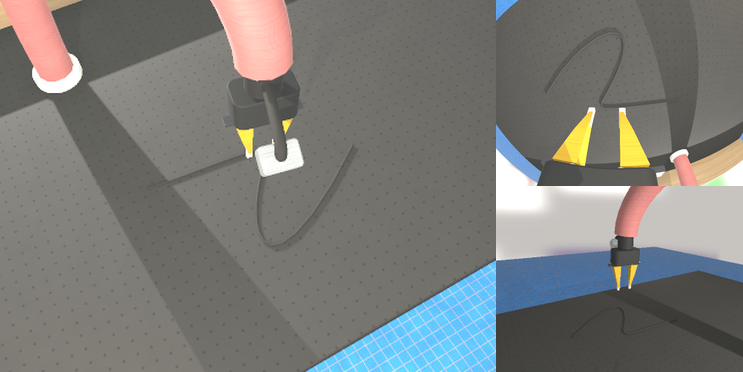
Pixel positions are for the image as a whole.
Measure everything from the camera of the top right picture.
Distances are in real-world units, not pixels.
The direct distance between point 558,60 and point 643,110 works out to 25cm.
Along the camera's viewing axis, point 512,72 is 23cm out.
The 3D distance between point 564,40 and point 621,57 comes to 13cm.
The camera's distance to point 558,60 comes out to 23cm.
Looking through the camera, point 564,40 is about 21cm away.
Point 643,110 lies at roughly 30cm from the camera.
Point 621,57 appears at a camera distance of 23cm.
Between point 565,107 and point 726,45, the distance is 50cm.
